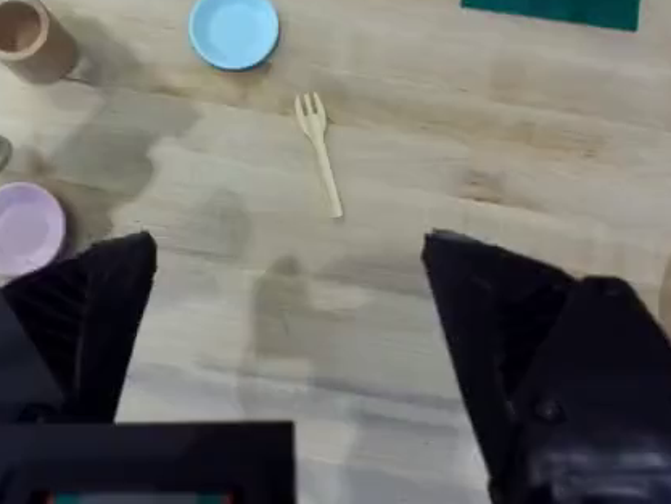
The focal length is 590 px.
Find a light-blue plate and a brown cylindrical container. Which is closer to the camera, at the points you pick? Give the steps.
Light-blue plate: pixel (234, 20), depth ≈ 52.8 cm
Brown cylindrical container: pixel (32, 44), depth ≈ 47.0 cm
Depths: 47.0 < 52.8
Closer to the camera: brown cylindrical container
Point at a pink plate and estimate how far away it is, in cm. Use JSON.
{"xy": [18, 219], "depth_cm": 50.3}
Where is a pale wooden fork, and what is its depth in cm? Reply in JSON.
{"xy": [312, 116], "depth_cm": 51.6}
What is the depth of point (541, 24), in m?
0.534
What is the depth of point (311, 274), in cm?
50.4
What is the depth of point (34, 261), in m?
0.493
